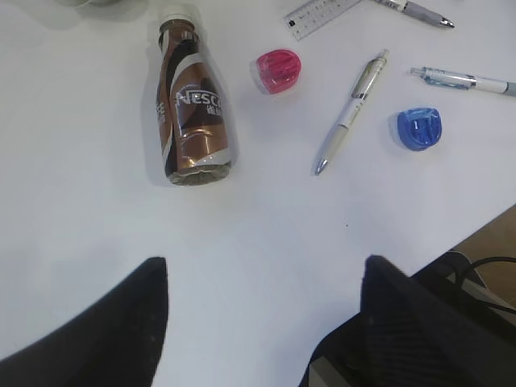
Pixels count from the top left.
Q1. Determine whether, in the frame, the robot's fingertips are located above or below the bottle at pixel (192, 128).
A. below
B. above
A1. A.

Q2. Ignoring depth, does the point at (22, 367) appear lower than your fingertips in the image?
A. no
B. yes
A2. B.

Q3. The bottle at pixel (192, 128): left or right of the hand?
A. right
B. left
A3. B.

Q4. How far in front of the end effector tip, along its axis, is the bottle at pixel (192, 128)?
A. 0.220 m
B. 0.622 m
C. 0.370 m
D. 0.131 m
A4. A.

